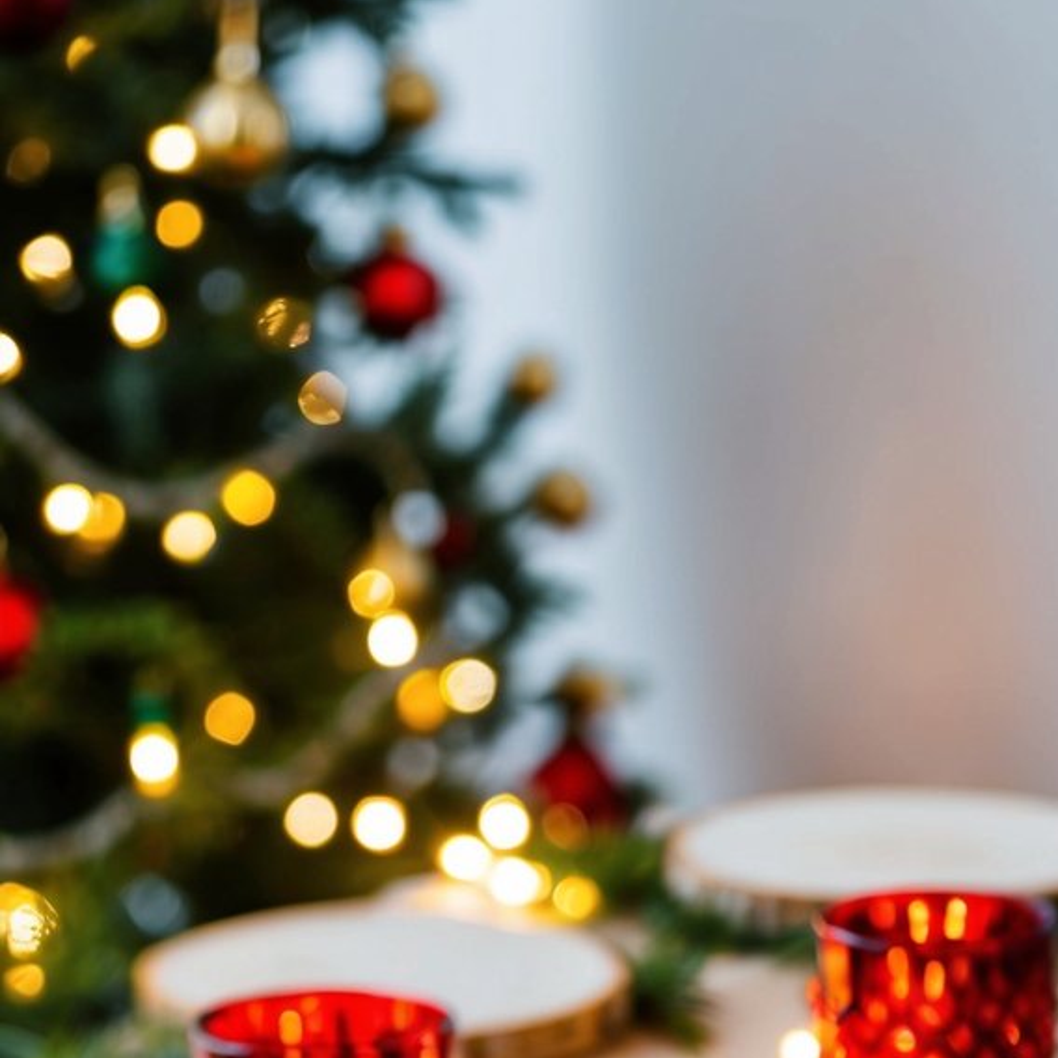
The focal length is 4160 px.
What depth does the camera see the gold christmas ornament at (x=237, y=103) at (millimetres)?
1790 mm
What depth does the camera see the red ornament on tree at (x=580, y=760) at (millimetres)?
2258 mm
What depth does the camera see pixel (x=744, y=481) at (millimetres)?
2647 mm
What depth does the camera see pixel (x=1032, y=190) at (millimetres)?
2372 mm
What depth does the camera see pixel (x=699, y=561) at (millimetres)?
2700 mm
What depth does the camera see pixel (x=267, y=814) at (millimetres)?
2121 mm
